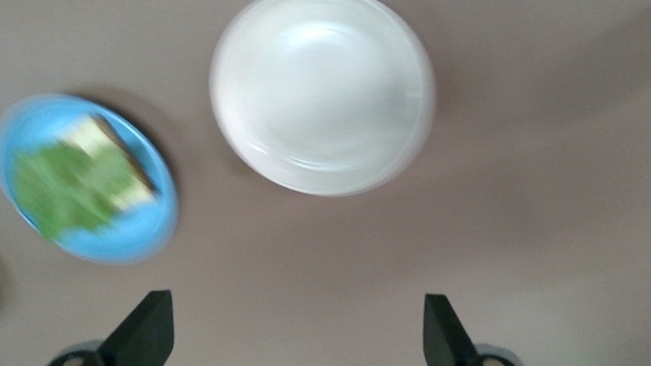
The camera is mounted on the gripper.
Determine the lateral and vertical displacement of the end effector required to align it with the cream plate at (322, 90) in the gripper's own frame. A rough figure will do. Answer: Right by 6mm / up by 85mm
How far does the arm still need to advance before the fingertips are even with the cream plate at (322, 90)? A rough figure will do. Answer: 259mm
Sideways adjustment for the blue plate at (140, 228)? A rough figure will do. Answer: Left by 205mm
Would moving the gripper 200mm in its pointing direction leave it still before the blue plate at (140, 228)? Reply YES or NO. Answer: YES
